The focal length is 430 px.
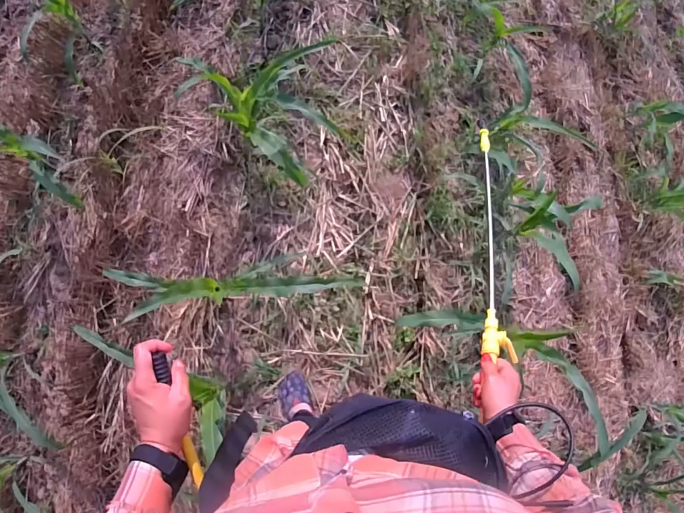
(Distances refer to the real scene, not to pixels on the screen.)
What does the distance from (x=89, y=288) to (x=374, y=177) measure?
94.5cm

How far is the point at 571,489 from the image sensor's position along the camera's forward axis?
1.124 ft

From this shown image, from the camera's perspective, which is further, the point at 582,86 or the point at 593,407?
the point at 582,86

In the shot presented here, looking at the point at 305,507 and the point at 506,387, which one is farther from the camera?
the point at 506,387

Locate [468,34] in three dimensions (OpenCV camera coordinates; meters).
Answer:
(0.529, -0.958, 1.581)

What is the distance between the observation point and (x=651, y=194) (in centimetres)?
151.1

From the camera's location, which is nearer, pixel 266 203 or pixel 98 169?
pixel 98 169

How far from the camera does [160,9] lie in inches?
50.17

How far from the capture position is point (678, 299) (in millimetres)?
1464

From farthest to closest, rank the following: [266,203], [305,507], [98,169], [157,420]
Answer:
[266,203] > [98,169] > [157,420] > [305,507]

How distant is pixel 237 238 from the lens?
1.297 metres

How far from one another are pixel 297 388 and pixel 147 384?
819 millimetres

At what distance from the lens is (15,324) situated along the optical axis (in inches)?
42.58

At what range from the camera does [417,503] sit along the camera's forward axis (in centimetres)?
23.3

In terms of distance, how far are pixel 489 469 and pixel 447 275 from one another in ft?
3.177

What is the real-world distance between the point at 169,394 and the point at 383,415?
0.745 ft

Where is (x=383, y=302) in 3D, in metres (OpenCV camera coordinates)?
(0.122, 0.134, 1.232)

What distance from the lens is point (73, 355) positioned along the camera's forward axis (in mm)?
986

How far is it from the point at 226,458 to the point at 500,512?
1.173 feet

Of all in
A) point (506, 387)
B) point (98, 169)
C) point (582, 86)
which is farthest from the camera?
point (582, 86)

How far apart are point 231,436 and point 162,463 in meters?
0.172

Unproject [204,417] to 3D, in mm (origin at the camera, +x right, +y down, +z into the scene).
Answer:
(-313, 358, 874)

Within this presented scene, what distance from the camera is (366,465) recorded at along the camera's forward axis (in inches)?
13.31
